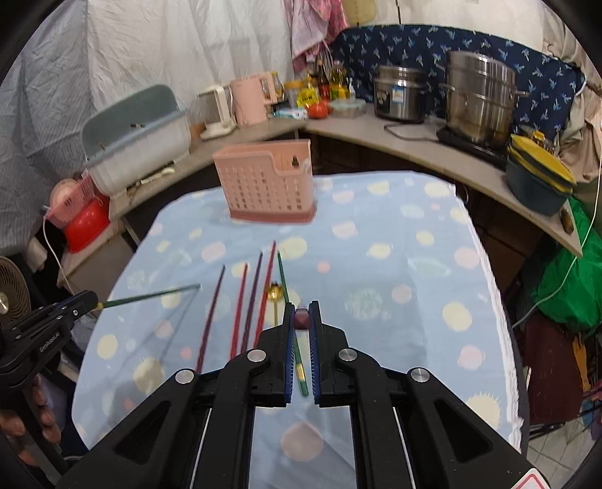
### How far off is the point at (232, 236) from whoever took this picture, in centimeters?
44.7 cm.

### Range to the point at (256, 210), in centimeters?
45.7 cm.

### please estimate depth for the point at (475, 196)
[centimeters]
56.6 cm.

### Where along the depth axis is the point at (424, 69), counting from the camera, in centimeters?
76.6 cm.

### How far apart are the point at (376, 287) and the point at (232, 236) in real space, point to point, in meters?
0.287 m.

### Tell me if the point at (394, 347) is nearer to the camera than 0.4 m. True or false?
True.

